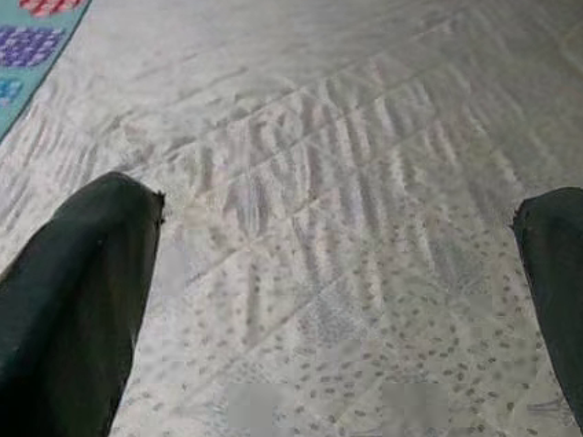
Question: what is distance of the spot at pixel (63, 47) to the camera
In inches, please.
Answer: 35.9 inches

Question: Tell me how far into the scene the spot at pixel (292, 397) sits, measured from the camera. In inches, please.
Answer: 19.2 inches

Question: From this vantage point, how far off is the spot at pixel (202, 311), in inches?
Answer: 21.5 inches

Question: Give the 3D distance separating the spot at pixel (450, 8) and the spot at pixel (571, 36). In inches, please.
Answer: 9.3 inches

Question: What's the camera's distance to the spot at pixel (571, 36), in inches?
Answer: 41.7 inches

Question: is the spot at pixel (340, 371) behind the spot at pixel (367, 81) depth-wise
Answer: nope

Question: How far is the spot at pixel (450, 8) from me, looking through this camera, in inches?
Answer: 44.1 inches

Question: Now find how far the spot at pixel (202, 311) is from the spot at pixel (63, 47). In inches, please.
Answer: 23.4 inches

